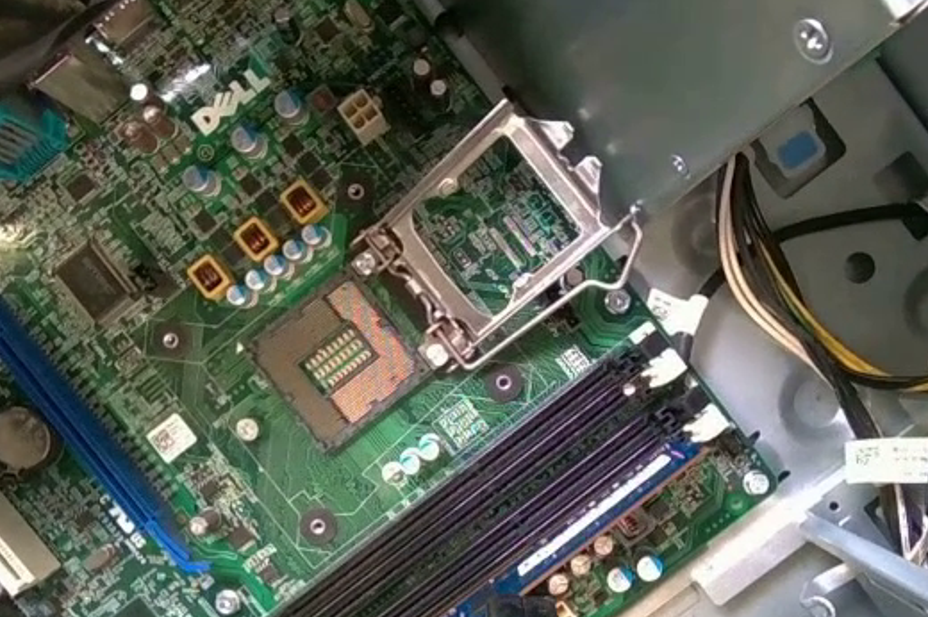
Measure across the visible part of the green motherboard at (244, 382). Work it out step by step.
Physical size ≈ 15.6 cm
Edge pixels: (29, 182), (391, 519)
Size in pixels = √((391 - 29)² + (519 - 182)²) = 495 px
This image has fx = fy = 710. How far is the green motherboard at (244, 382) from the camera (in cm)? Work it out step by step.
Depth = focal length · physical size / size in pixels = 710 · 15.6 / 495 = 22.4 cm
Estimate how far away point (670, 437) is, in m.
0.21
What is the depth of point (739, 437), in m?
0.22
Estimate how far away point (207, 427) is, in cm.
22.5
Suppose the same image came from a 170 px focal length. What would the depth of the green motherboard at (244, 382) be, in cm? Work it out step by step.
Depth = focal length · physical size / size in pixels = 170 · 15.6 / 495 = 5.4 cm
